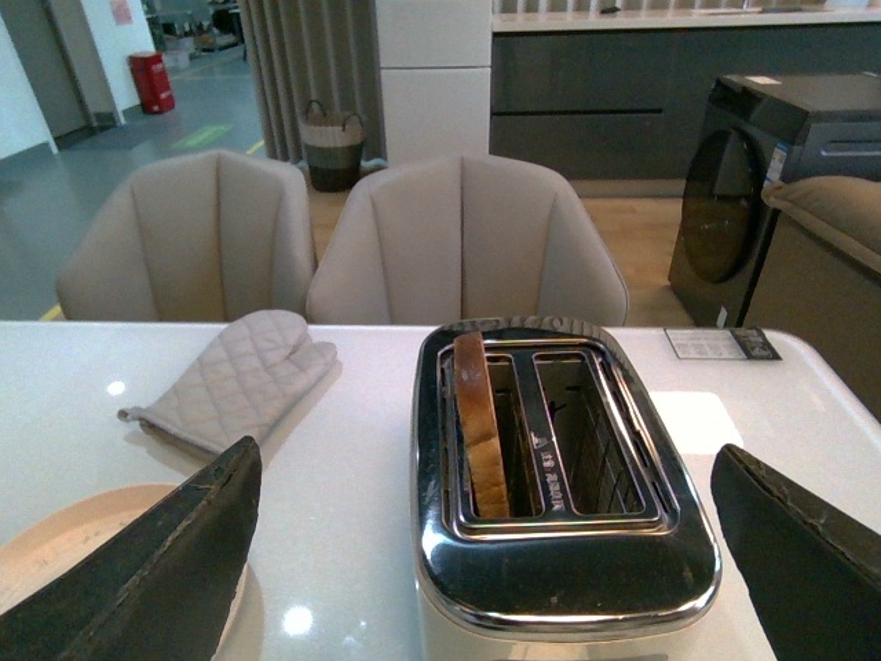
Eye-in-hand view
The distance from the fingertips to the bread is 19.6 centimetres.
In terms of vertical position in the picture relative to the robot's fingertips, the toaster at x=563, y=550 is further down.
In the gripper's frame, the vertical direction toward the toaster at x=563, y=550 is down.
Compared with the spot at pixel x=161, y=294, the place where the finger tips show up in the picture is lower.
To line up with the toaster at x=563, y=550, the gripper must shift right.
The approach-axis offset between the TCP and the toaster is 9.9 centimetres.
